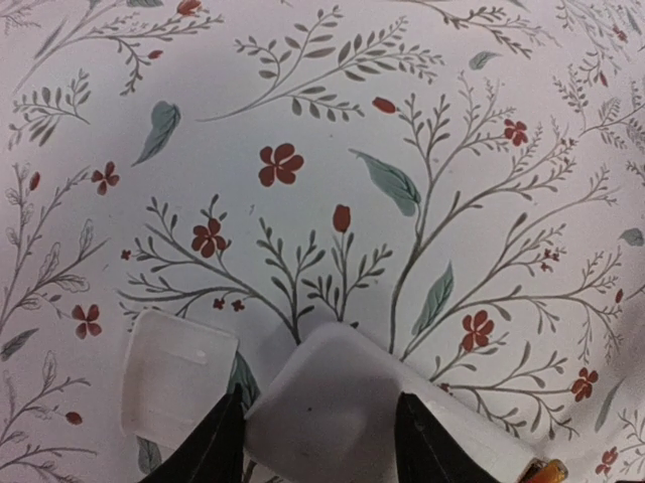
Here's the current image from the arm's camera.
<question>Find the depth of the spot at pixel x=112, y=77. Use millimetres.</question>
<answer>119 millimetres.</answer>
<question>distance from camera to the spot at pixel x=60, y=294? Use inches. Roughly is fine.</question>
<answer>4 inches.</answer>
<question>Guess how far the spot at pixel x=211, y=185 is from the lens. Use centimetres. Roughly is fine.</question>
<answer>12 centimetres.</answer>
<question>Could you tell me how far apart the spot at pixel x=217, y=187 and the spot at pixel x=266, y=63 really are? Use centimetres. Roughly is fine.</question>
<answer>5 centimetres.</answer>
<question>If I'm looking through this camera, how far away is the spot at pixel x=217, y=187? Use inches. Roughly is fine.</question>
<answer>5 inches.</answer>
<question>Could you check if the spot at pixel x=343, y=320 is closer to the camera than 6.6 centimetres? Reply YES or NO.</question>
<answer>NO.</answer>
